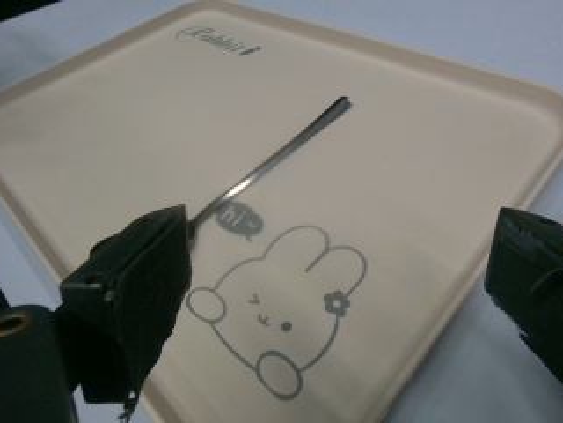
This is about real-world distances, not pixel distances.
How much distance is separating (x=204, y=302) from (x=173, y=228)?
10.1 centimetres

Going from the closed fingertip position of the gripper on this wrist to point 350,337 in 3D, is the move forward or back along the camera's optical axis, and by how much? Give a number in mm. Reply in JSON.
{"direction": "forward", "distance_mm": 42}

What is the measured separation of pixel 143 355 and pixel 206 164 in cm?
18.0

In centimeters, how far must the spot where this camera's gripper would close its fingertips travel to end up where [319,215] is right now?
8.8

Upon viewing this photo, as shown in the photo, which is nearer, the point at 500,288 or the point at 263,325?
the point at 500,288

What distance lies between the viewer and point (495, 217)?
18.0 centimetres

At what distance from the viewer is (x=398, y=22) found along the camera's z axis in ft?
1.10

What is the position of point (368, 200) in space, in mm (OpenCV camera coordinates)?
(46, -6, 201)

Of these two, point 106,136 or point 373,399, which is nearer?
point 373,399

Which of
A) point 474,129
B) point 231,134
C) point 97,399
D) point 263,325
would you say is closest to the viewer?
point 97,399

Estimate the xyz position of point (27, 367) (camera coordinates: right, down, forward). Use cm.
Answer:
(-3.5, 2.1, 5.4)

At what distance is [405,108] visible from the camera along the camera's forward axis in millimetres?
248

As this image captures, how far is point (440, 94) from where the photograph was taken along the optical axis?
25.2cm

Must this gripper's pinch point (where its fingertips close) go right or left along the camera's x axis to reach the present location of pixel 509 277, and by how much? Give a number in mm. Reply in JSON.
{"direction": "right", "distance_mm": 36}

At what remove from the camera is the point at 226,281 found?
0.18 meters

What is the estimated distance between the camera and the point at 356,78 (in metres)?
0.28

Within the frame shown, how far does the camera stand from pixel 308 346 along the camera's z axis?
154 millimetres

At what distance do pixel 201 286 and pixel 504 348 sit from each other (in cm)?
13.0

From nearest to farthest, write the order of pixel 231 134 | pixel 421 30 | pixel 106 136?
pixel 231 134 < pixel 106 136 < pixel 421 30

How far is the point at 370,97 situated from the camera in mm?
262

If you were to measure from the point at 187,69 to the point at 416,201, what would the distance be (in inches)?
9.16

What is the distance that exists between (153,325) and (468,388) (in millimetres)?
117

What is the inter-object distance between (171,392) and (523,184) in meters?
0.19

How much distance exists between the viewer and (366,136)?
0.772 feet

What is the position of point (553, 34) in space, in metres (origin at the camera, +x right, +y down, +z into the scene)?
(0.212, -0.138, 0.285)

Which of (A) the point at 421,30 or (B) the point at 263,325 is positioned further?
(A) the point at 421,30

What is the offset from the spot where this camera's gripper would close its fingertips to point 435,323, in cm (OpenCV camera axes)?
(4.6, 3.7, 3.5)
